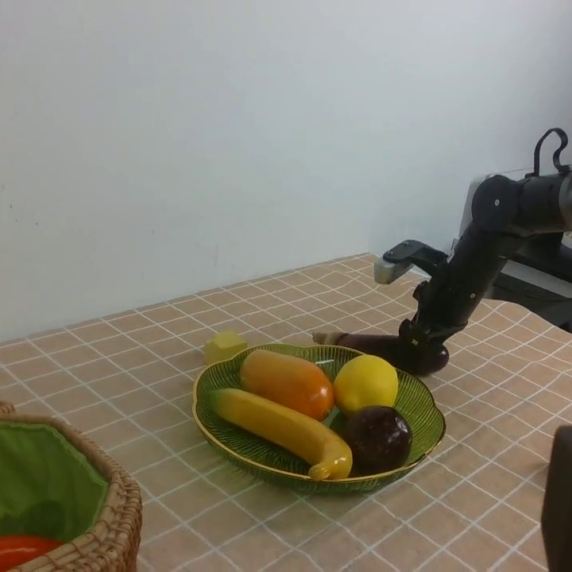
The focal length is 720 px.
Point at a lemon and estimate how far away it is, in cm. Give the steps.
Location: (367, 376)
Edge pixels: (333, 390), (397, 376)
Size in the image = √((397 - 333)² + (390 - 376)²) = 66 px
Physical size ≈ 6.6 cm
Depth = focal length × physical size / size in the image = 720 × 6.6 / 66 = 72.0 cm
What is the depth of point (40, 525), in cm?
49.4
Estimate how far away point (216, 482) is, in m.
0.640
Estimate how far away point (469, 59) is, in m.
1.241
